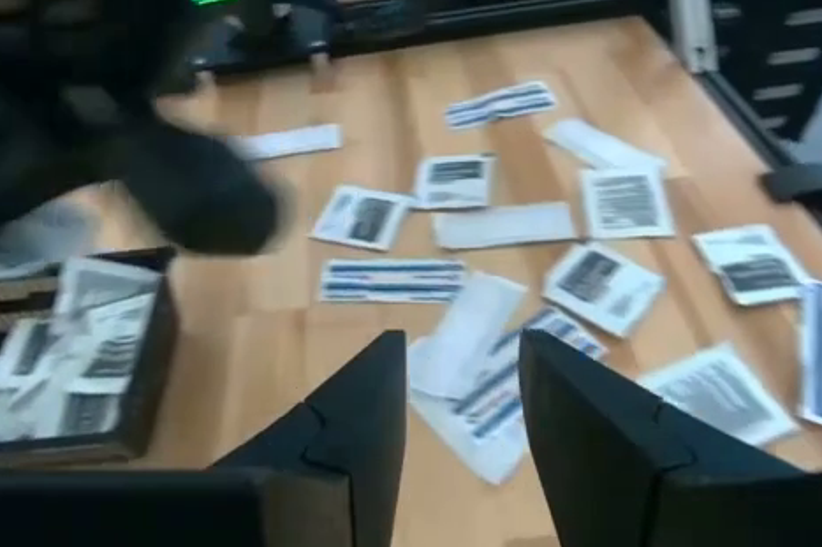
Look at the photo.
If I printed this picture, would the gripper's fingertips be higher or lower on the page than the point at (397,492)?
In the picture, the gripper's fingertips appear higher than the point at (397,492).
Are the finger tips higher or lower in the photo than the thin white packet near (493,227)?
In the photo, the finger tips appear lower than the thin white packet near (493,227).
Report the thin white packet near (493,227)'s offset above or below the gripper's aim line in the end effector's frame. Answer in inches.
The gripper should go 2.0 in down.
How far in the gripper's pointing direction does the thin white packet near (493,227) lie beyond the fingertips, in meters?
Around 0.262 m to go.
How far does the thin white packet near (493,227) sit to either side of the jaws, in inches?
Just about 1.6 in right.
